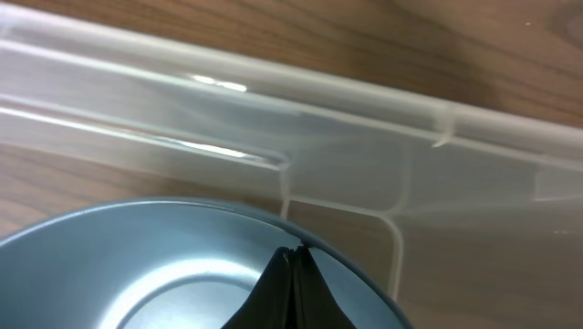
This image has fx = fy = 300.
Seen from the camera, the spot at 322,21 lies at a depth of 20cm.
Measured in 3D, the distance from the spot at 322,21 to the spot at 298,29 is 2cm.
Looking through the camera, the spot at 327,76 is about 20cm away.
